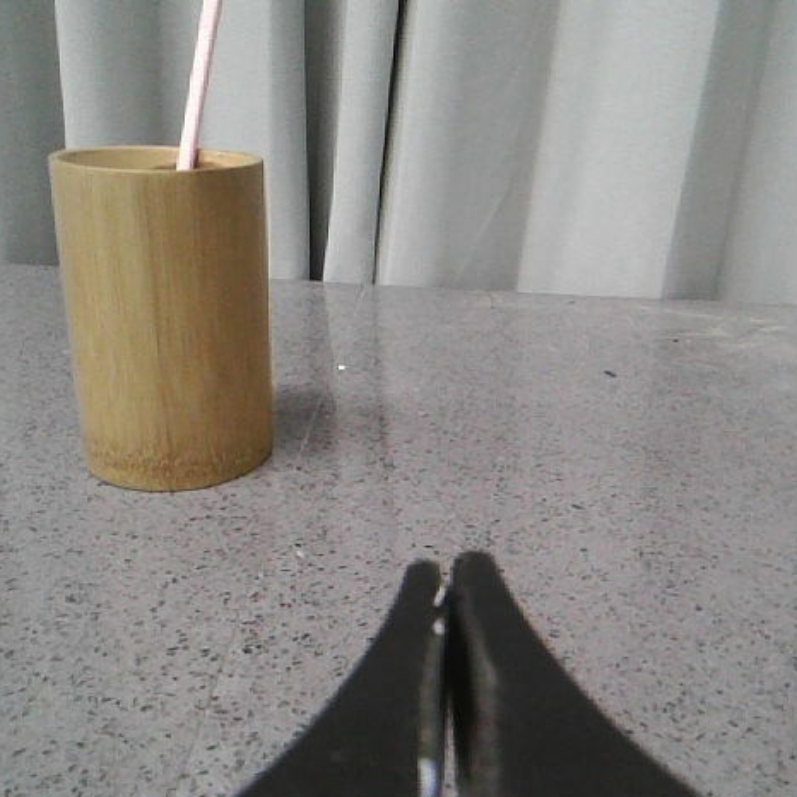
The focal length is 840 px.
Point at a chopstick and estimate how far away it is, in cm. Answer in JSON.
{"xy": [200, 82], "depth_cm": 34.8}
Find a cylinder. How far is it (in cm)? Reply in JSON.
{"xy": [165, 317], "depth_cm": 31.7}
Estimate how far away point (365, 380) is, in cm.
48.0
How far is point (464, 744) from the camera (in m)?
0.087
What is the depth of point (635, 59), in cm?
63.9
